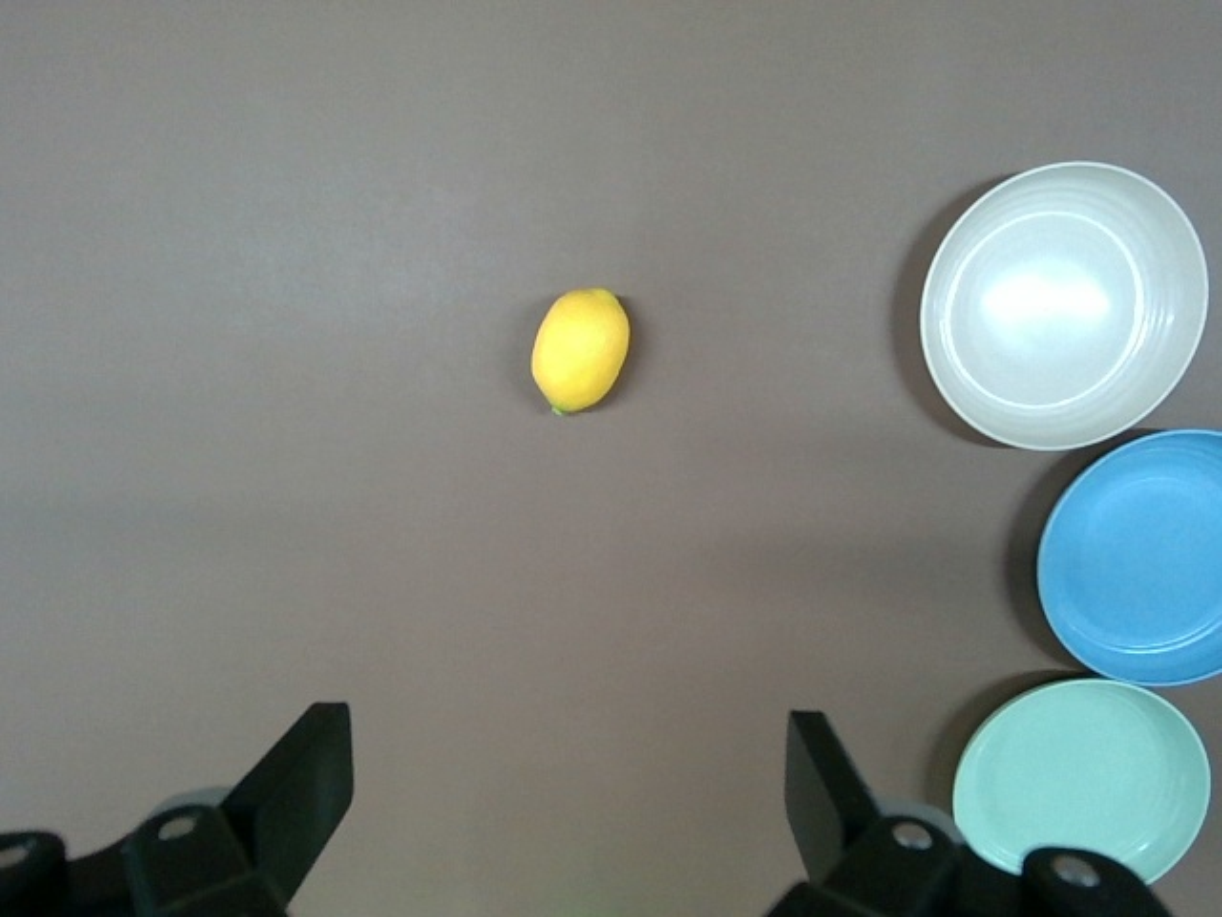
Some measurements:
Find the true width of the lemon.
6.0 centimeters
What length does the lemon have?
8.6 centimeters
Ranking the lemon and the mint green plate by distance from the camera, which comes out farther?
the mint green plate
